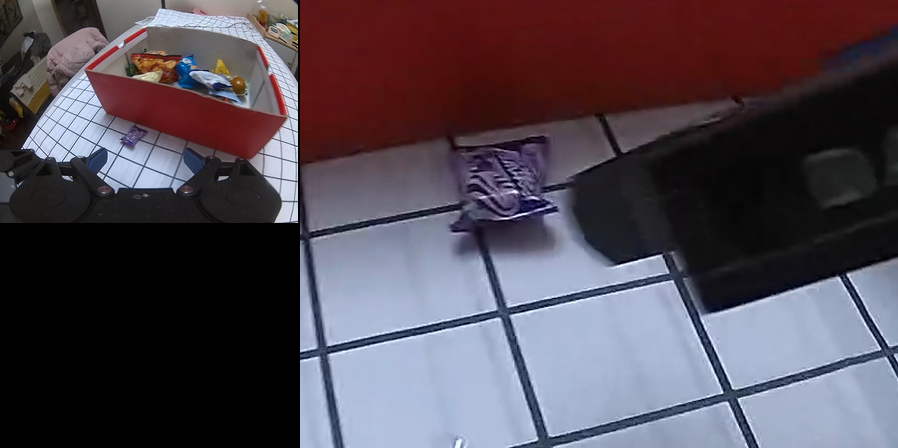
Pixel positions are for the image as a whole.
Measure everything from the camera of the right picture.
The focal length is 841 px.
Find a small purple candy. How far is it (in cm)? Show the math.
Pixel: (503, 183)
Edges: (456, 190), (546, 178)
Span in the image = sqrt((546 - 456)^2 + (190 - 178)^2) = 91 px
True span ≈ 2.5 cm
Distance from the camera = focal length * true span / span in the image = 841 * 2.5 / 91 = 23.1 cm
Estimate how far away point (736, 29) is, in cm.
23.8
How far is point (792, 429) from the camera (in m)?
0.20
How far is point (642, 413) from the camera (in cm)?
20.2
